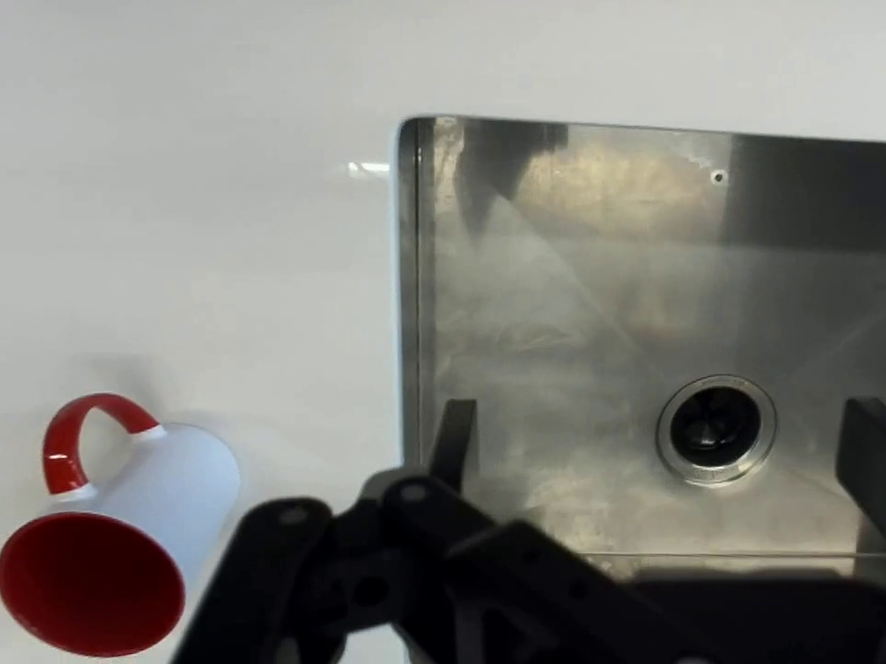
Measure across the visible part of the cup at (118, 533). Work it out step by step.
Actual size ≈ 7.8 cm
Edge pixels: (51, 506), (201, 568)
Apparent size = √((201 − 51)² + (568 − 506)²) = 162 px
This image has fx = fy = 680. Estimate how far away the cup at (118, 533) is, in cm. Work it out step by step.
Distance from the camera = focal length × actual size / apparent size = 680 × 7.8 / 162 = 32.7 cm
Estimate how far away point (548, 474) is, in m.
0.649
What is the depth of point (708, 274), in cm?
58.7
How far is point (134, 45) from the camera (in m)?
0.347
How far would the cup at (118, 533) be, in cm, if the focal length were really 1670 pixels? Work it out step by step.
Distance from the camera = focal length × actual size / apparent size = 1670 × 7.8 / 162 = 80.4 cm
